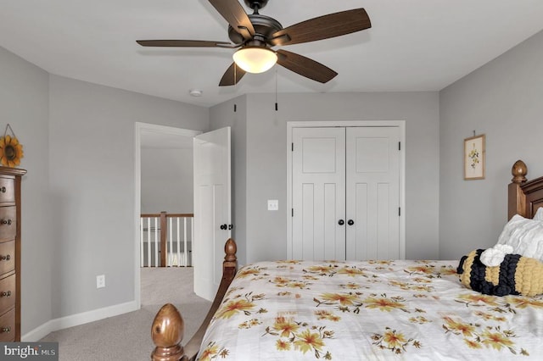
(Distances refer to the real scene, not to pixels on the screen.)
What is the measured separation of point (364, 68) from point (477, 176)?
1.44 m

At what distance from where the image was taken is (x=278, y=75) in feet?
10.8

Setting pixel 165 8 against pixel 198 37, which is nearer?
pixel 165 8

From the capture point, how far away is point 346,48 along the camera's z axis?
2.65 metres

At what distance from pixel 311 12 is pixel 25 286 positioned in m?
3.21

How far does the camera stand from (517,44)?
255 centimetres

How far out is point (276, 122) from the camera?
3.81m

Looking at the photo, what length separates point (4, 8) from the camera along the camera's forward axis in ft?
6.74

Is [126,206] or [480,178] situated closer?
[480,178]

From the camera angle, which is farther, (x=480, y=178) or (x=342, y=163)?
(x=342, y=163)

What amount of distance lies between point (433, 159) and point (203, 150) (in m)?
2.75

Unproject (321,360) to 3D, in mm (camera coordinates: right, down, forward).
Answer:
(158, 564, 1038)

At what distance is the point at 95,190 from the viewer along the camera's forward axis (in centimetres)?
349

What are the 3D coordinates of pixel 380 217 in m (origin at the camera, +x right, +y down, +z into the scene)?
(1.24, 0.42, 3.78)

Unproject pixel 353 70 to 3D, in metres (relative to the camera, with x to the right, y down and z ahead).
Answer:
(0.77, -1.03, 3.12)

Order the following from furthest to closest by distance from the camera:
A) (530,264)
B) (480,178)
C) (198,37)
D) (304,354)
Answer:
(480,178)
(198,37)
(530,264)
(304,354)

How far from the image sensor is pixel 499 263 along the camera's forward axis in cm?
163

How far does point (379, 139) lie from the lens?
3.77 metres

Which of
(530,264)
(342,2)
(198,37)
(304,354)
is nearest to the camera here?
(304,354)

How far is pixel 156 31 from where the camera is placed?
2.34 metres

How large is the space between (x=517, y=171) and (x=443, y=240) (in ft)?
4.64

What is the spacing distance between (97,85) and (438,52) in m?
3.30

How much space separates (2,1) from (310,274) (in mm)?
2459
